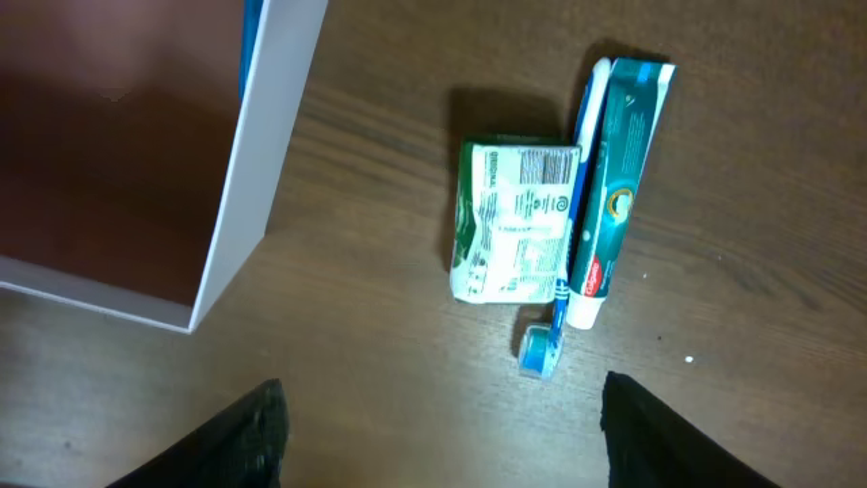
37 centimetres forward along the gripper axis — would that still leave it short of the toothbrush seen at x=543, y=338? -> No.
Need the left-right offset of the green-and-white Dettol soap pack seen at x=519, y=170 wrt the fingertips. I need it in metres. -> Right 0.041 metres.
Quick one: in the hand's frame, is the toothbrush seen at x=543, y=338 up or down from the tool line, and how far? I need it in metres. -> Down 0.093 metres.
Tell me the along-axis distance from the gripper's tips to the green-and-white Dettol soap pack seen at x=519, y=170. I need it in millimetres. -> ~129 millimetres.
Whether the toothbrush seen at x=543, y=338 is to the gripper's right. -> Yes.
